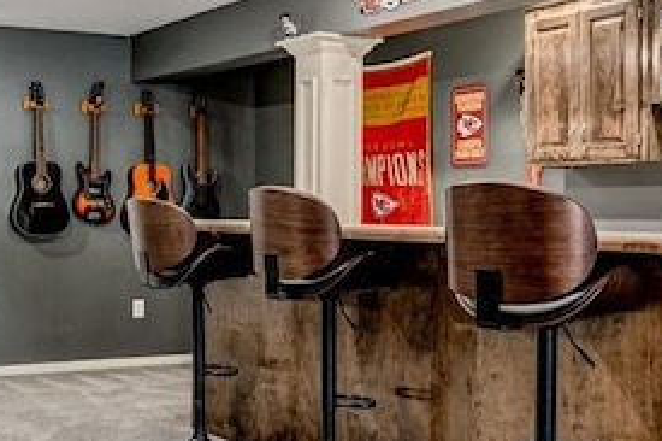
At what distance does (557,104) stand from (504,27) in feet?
2.95

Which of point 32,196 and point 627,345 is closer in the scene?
point 627,345

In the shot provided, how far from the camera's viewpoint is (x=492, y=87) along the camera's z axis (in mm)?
6033

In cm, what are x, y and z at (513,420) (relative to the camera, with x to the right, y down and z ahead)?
(55, 61, 345)

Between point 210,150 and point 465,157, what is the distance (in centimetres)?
223

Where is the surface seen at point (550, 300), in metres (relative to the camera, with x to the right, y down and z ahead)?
(0.53, 0.20, 2.79)

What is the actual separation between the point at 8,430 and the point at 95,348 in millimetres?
2143

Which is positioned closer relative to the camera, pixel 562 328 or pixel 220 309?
pixel 562 328

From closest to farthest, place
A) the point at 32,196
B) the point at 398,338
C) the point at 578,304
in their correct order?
the point at 578,304 → the point at 398,338 → the point at 32,196

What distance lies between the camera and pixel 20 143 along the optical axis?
276 inches

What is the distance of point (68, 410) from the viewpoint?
18.4 ft

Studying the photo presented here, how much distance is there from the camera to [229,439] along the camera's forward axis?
4834 millimetres

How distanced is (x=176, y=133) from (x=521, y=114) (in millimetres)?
2695

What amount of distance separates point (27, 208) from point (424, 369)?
13.0ft

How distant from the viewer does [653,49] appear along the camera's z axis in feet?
15.9

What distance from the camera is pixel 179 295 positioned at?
293 inches

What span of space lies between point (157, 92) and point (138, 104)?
0.19 meters

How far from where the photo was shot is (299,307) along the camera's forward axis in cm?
443

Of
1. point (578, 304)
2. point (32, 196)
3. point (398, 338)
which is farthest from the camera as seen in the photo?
point (32, 196)

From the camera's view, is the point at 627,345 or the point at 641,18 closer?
the point at 627,345

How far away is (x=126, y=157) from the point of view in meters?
7.40

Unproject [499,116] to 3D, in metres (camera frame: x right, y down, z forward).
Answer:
(0.87, -0.54, 5.99)

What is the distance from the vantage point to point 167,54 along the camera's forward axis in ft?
22.9
